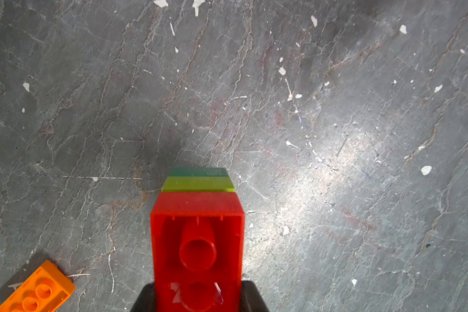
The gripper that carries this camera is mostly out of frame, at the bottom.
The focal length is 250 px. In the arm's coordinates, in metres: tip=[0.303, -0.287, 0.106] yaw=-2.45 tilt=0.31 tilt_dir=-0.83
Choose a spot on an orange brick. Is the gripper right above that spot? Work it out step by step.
Orange brick: pixel (46, 288)
Going straight down, the gripper lands at: (198, 300)
Error right in the image ≈ -0.124 m
Error up in the image ≈ -0.060 m, ignoring height (the point only appears above the landing spot because of the viewpoint)
Image right, in the arm's axes = (cos(yaw), sin(yaw)) = (cos(-2.45), sin(-2.45)) = (-0.770, -0.638)
Image up, in the arm's axes = (-sin(yaw), cos(yaw)) = (0.638, -0.770)
Move = error right × image right + error up × image up = -0.124 × (-0.770, -0.638) + (-0.060) × (0.638, -0.770) = (0.057, 0.125) m
Target = tip + move = (0.303, -0.287) + (0.057, 0.125) = (0.360, -0.162) m
Length of the move = √(0.057² + 0.125²) = 0.137 m
Lined up (within 0.02 m)? 0.137 ≥ 0.02, so no
